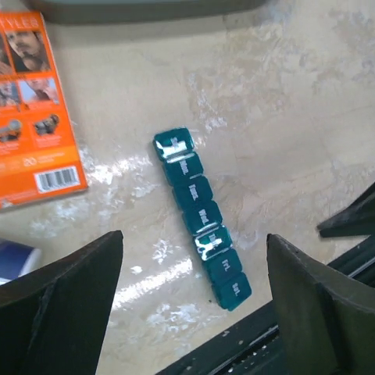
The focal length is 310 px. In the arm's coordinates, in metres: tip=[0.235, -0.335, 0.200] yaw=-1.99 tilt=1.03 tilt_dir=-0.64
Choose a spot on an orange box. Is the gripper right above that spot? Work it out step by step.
Orange box: at (14, 109)
Where the gripper would land: (139, 237)
Offset right in the image ≈ -0.120 m
Offset up in the image ≈ 0.113 m
Image right, in the arm's axes = (cos(yaw), sin(yaw)) = (cos(-1.99), sin(-1.99)) = (-0.407, -0.913)
Image up, in the arm's axes = (-sin(yaw), cos(yaw)) = (0.913, -0.407)
Move = offset right × image right + offset up × image up = -0.120 × (-0.407, -0.913) + 0.113 × (0.913, -0.407) = (0.152, 0.064) m
Target = tip + move = (0.235, -0.335) + (0.152, 0.064) = (0.387, -0.271) m
Length of the move = √(0.152² + 0.064²) = 0.165 m
Lined up (within 0.02 m)? 0.165 ≥ 0.02, so no
